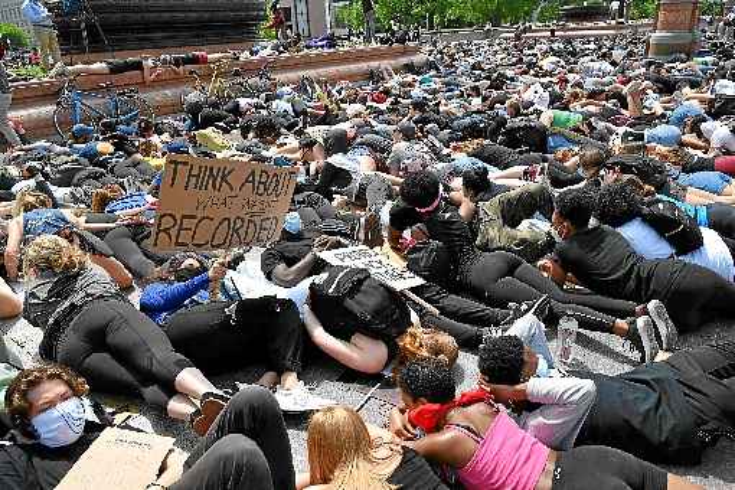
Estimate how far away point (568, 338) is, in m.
4.430
